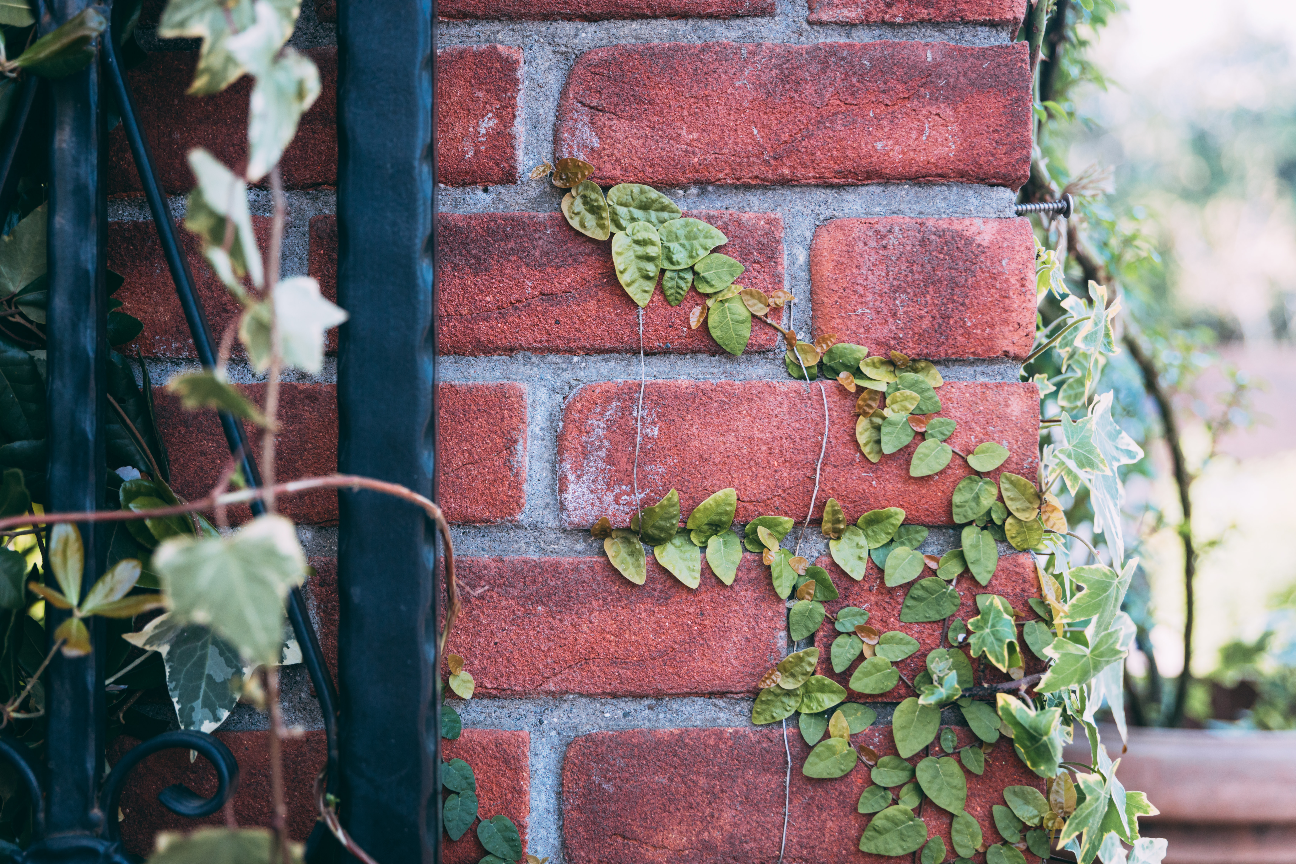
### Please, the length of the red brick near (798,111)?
0.207 meters.

